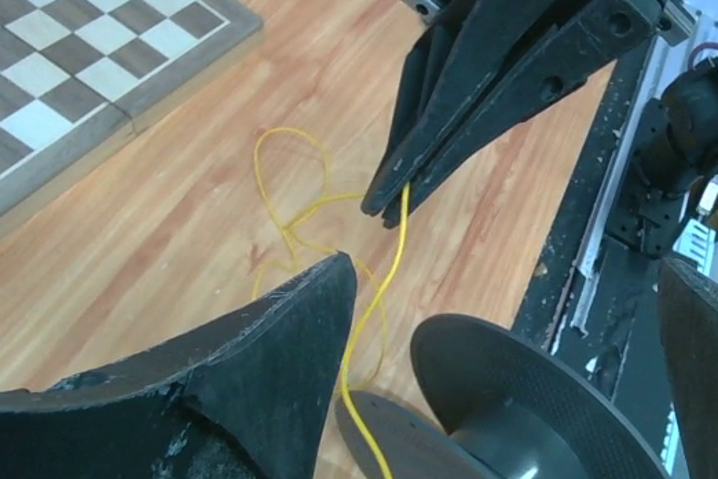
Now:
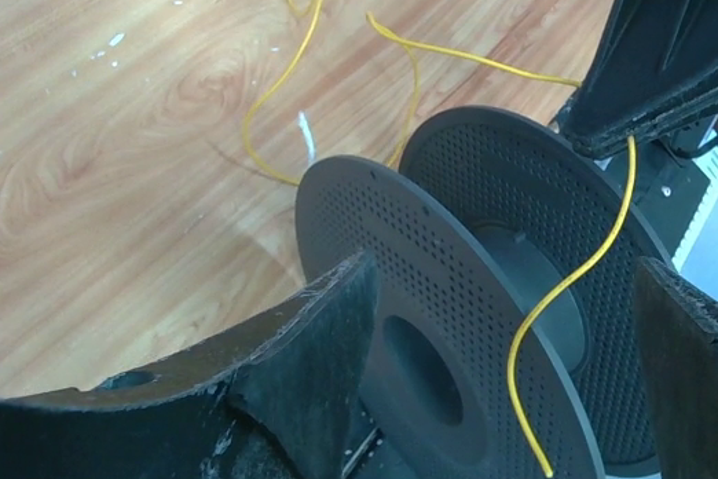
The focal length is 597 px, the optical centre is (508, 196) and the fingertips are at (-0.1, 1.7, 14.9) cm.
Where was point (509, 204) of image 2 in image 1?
[495, 379]
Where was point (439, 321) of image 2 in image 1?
out of view
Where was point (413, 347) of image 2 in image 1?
out of view
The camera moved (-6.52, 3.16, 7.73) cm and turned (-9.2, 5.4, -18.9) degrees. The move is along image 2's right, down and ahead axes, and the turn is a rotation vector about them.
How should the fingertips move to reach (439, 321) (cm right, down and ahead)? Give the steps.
Same point in image 1: out of view, so can't triangulate
Estimated depth ≈ 21.8 cm
Right of the camera = (x − centre x) × depth / focal length = (439 − 508) × 21.8 / 597 = -2.5 cm
Down from the camera = (y − centre y) × depth / focal length = (321 − 196) × 21.8 / 597 = 4.6 cm
From the fingertips = (right, down, depth) − fingertips = (-2.5, 4.6, 21.8) − (-0.1, 1.7, 14.9) = (-2.4, 2.9, 6.9) cm
Between the fingers? no
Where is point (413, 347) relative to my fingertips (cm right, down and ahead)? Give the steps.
Same point in image 1: out of view, so can't triangulate
Estimated depth ≈ 26.5 cm
Right of the camera = (x − centre x) × depth / focal length = (413 − 508) × 26.5 / 597 = -4.2 cm
Down from the camera = (y − centre y) × depth / focal length = (347 − 196) × 26.5 / 597 = 6.7 cm
From the fingertips = (right, down, depth) − fingertips = (-4.2, 6.7, 26.5) − (-0.1, 1.7, 14.9) = (-4.1, 5.0, 11.6) cm
Between the fingers? no
